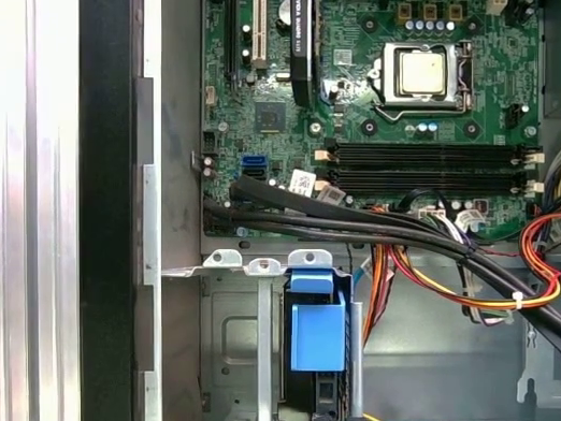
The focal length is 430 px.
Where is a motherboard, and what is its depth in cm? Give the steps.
Position in the image: (348, 102)
Edges: (202, 118), (537, 118)
Span in pixels = 537 − 202 = 335 px
Actual span ≈ 24.5 cm
Depth = focal length × actual span ÷ span in pixels = 430 × 24.5 ÷ 335 = 31.4 cm
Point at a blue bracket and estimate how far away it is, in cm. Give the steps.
Position in the image: (319, 332)
Edges: (318, 270), (319, 370)
Span in pixels = √((319 − 318)² + (370 − 270)²) = 100 px
Actual span ≈ 3.9 cm
Depth = focal length × actual span ÷ span in pixels = 430 × 3.9 ÷ 100 = 16.8 cm
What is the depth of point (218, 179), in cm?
30.5
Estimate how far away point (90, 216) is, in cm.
14.8
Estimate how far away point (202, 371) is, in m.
0.318
